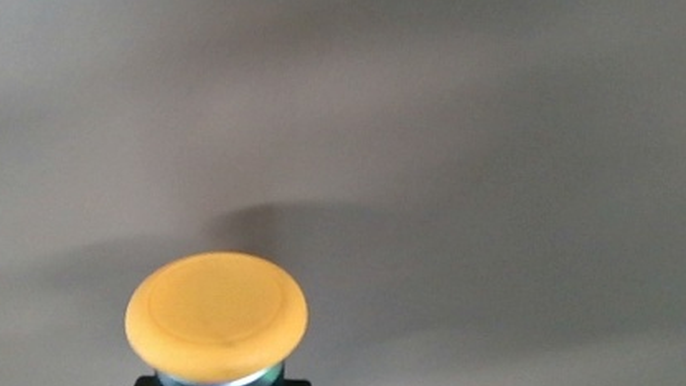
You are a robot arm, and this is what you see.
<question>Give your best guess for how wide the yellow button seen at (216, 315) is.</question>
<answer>About 3.8 cm across.</answer>
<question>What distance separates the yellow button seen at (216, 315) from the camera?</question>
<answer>Somewhere near 13.5 cm.</answer>
